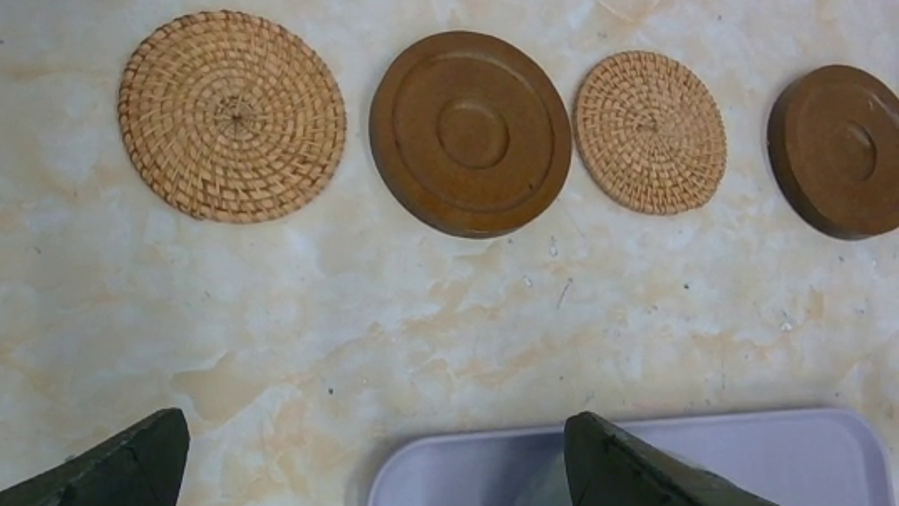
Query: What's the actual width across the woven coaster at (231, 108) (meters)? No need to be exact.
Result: Approx. 0.11 m
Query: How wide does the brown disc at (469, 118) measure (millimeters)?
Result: Approx. 106 mm
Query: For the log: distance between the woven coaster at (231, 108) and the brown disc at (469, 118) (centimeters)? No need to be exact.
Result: Approx. 12 cm
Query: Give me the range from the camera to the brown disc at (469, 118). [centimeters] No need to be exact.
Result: Approx. 34 cm
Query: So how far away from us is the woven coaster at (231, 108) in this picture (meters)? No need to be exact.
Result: Approx. 0.31 m
